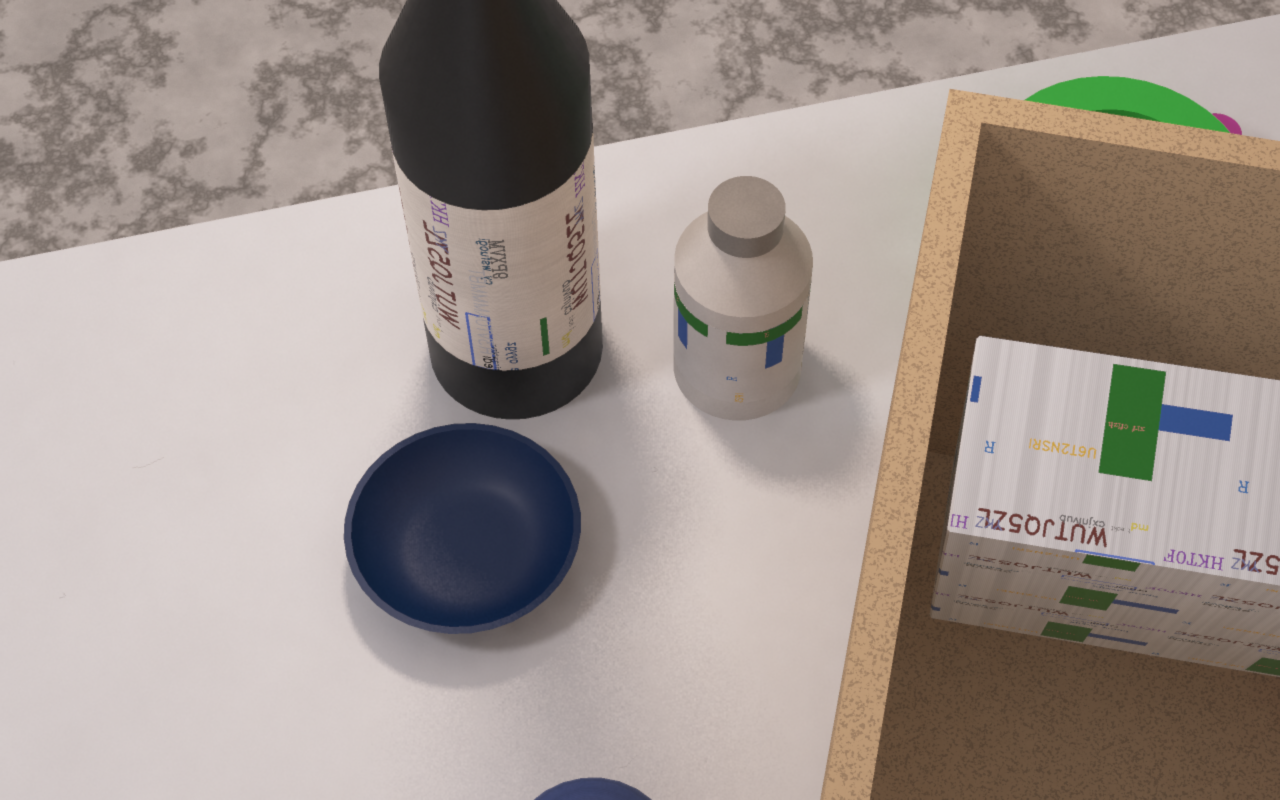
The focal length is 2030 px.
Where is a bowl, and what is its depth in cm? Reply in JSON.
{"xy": [462, 528], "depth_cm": 83.8}
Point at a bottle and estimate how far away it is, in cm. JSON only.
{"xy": [741, 302], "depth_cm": 79.7}
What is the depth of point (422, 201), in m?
0.752
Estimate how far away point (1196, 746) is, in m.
0.786
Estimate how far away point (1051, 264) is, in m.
0.728
